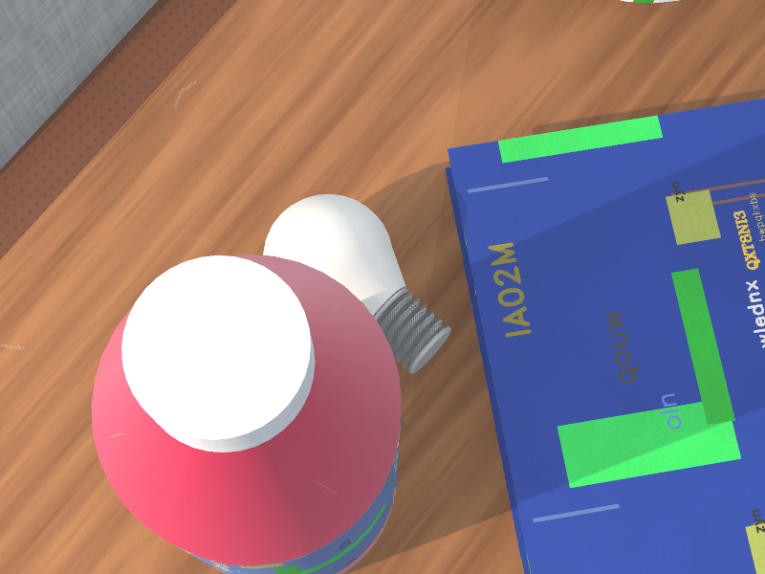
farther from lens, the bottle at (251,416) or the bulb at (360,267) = the bulb
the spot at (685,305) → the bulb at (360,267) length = 8.9 centimetres
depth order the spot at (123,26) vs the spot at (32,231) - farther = the spot at (123,26)
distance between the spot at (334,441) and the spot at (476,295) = 12.9 centimetres
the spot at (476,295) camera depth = 35.7 centimetres
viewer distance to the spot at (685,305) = 35.6 centimetres
